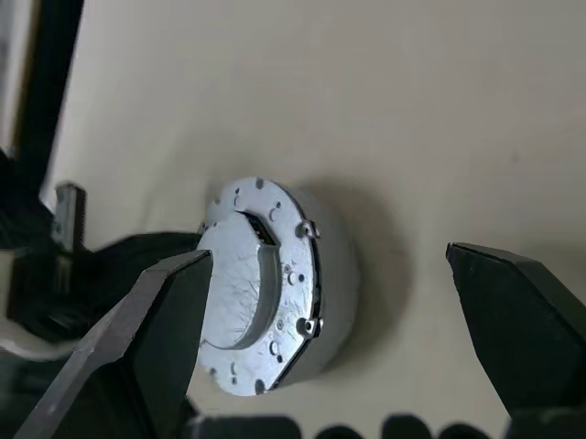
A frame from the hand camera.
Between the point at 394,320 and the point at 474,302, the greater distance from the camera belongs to the point at 394,320.
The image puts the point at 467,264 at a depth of 9.3 cm.
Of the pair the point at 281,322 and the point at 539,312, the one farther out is the point at 281,322.
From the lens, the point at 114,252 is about 19.9 cm away.
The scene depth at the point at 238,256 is 14.8 cm.
